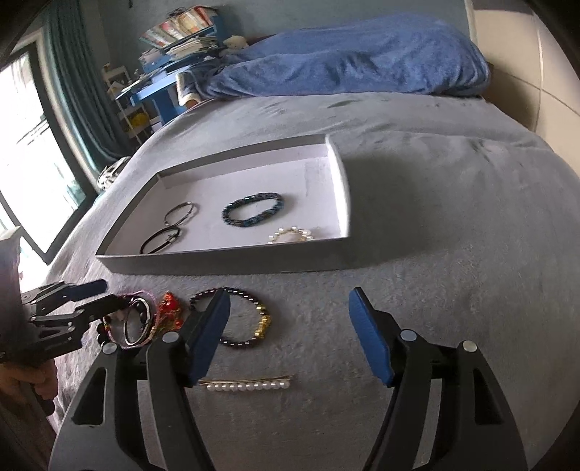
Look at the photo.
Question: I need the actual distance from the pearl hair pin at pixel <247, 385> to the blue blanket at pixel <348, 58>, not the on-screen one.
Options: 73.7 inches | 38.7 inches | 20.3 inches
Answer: 38.7 inches

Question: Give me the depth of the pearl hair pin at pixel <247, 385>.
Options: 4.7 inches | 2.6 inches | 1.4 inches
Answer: 4.7 inches

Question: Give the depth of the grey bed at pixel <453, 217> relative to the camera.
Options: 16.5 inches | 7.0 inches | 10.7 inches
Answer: 7.0 inches

